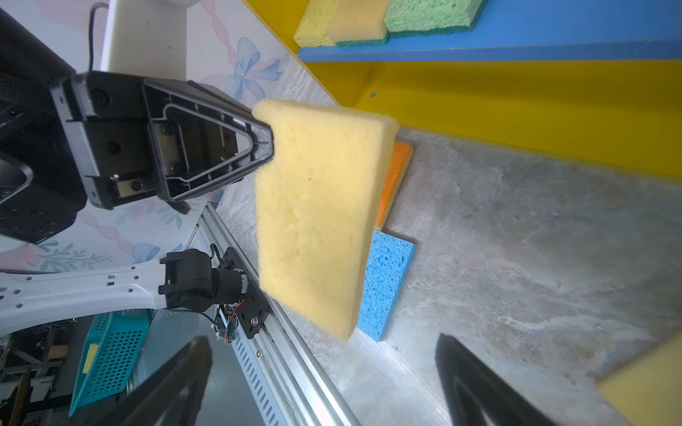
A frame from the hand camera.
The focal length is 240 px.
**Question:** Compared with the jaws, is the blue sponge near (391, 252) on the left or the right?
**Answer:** right

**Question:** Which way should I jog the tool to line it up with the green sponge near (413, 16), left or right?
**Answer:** right

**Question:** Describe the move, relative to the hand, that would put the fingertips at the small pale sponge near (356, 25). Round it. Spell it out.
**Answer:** right three centimetres; up thirteen centimetres; forward twenty-one centimetres

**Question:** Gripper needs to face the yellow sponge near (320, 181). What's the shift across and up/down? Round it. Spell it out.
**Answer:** right zero centimetres; up five centimetres

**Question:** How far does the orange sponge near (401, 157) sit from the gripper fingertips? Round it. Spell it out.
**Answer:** twenty-eight centimetres

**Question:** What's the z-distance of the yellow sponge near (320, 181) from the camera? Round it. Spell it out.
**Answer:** eleven centimetres

